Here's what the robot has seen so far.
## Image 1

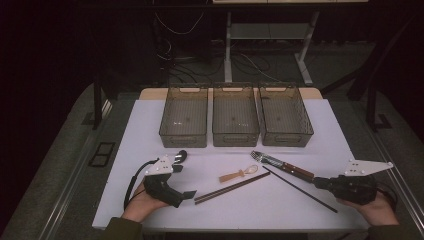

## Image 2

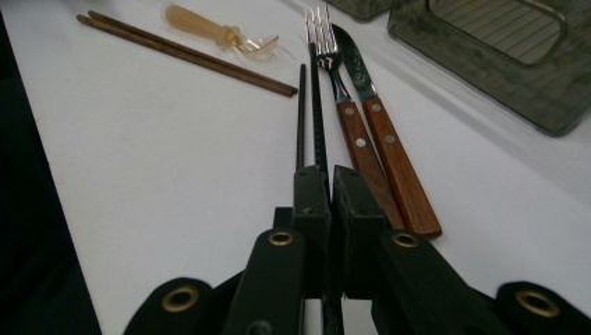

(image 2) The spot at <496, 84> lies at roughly 19.6 centimetres from the camera.
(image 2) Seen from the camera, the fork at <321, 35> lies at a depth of 25.6 centimetres.
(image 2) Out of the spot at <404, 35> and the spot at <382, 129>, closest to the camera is the spot at <382, 129>.
